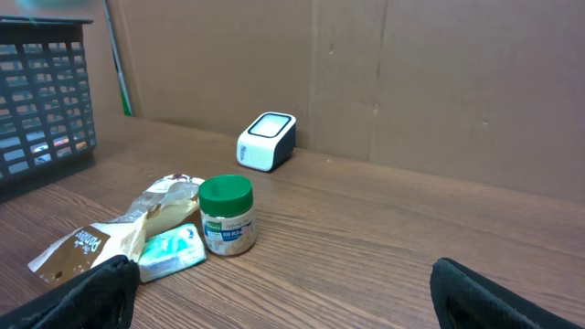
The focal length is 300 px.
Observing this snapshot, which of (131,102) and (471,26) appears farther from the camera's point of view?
(131,102)

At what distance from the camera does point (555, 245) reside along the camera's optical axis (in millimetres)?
390

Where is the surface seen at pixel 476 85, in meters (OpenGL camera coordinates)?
(0.315, 0.131, -0.496)

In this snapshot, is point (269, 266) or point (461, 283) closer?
point (461, 283)

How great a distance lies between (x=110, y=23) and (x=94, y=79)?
186 mm

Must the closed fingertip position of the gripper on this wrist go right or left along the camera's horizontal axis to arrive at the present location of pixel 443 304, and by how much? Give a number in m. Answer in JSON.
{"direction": "right", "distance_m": 0.047}

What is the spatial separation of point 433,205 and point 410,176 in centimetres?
10.3

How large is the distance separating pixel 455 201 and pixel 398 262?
200mm

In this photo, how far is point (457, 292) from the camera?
0.268 feet

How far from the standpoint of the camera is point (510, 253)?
375 millimetres

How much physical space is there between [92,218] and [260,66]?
1.510 feet

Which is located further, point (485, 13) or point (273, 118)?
point (273, 118)

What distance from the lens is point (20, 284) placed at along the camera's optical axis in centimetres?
33.3

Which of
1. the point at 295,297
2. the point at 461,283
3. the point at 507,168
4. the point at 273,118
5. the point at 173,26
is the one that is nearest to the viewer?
the point at 461,283

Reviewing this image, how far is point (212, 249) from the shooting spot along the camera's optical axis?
368 mm

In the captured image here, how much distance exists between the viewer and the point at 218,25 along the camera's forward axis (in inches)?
28.18

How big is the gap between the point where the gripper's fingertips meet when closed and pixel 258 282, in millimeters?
264

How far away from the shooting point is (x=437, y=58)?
510 mm

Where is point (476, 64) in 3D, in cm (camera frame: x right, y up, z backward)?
(30.8, 16.3, -48.5)

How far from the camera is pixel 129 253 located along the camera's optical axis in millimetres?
312

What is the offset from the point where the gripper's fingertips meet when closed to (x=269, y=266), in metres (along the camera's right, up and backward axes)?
(-0.025, -0.090, -0.263)

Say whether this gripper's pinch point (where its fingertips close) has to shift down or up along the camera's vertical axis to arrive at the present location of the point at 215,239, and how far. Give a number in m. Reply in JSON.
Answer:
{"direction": "down", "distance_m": 0.058}

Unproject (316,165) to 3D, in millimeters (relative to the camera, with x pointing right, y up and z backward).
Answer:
(56, -5, -622)

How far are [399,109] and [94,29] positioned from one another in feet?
3.135

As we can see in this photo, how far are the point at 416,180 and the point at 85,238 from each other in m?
0.524

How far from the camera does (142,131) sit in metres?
0.844

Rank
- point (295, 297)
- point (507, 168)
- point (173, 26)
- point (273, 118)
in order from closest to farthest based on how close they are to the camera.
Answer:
point (295, 297), point (507, 168), point (273, 118), point (173, 26)
